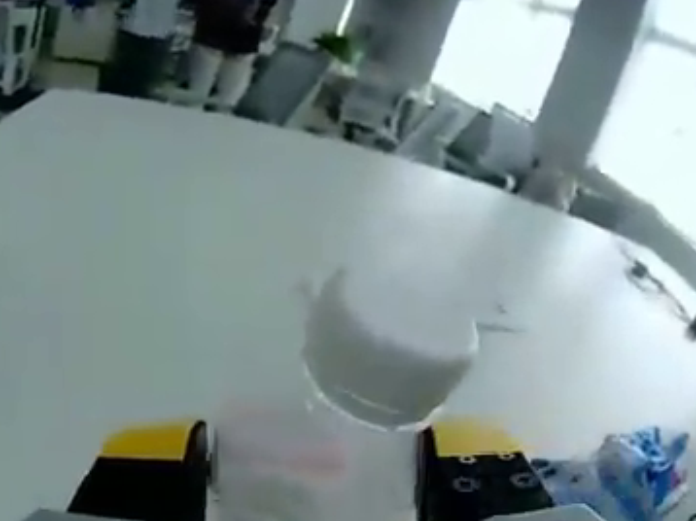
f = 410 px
Operator: depth from camera for the spot at pixel [191, 39]
Measure in centimeters.
Robot: 219 centimetres.
Operator: Would you say the spot at pixel [494, 26] is behind the spot at pixel [397, 451], depth-wise, from the camera's view? Yes or no?
Robot: Yes.
Operator: Compute the depth of the upright bottle located at [321, 479] in camera coordinates. Measure in centimeters.
Robot: 8 centimetres.
